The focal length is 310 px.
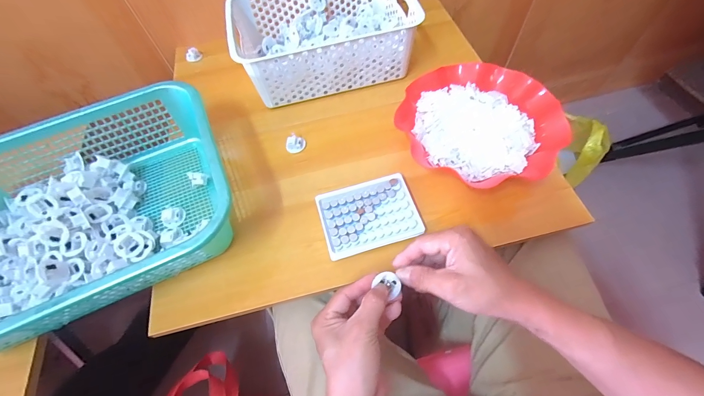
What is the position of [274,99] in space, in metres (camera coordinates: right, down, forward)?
(-0.135, -0.173, 0.548)

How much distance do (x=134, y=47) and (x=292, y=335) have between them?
68.7 cm

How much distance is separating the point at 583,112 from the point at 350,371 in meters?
1.39

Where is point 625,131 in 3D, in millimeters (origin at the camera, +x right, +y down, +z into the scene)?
(1015, -248, 1162)

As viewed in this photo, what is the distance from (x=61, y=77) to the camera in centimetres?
69.9

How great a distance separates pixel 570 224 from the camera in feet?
1.45

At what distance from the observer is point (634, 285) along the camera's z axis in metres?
0.91

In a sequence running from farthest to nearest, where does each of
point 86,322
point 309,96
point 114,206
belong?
point 86,322 → point 309,96 → point 114,206

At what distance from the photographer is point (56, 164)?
1.602 ft

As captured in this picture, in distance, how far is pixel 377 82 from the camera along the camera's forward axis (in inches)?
22.79

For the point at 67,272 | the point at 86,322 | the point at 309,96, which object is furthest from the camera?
the point at 86,322

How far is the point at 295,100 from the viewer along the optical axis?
0.57m

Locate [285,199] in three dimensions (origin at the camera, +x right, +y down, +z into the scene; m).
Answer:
(-0.102, 0.002, 0.481)

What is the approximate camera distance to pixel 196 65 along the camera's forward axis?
672 mm

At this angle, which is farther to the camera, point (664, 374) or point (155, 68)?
point (155, 68)

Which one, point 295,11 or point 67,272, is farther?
point 295,11

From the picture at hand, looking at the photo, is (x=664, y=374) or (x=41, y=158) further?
(x=41, y=158)

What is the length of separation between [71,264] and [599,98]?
5.361ft

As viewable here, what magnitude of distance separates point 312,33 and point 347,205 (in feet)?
1.18

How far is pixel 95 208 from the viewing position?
0.45 m

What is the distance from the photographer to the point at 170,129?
20.74 inches

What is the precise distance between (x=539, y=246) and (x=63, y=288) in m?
0.64

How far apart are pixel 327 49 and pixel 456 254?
0.39 metres
